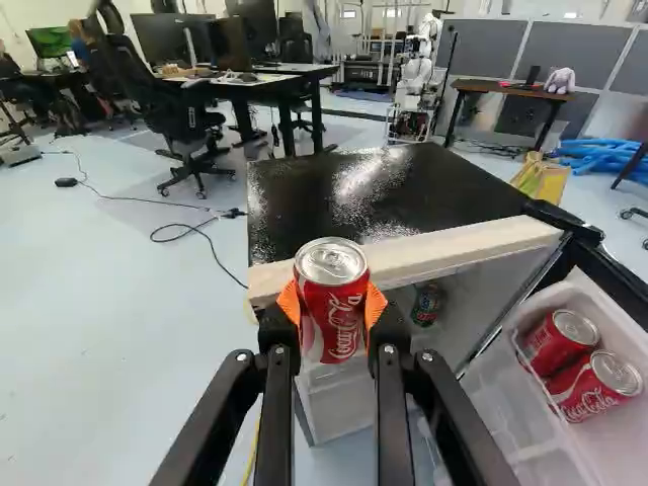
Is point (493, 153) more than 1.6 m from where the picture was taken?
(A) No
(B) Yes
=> B
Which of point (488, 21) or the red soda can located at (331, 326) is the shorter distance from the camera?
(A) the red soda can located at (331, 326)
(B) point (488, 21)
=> A
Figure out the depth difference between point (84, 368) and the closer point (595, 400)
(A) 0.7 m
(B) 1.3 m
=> A
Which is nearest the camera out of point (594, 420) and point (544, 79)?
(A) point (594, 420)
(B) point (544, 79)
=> A
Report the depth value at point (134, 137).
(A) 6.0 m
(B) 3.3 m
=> B
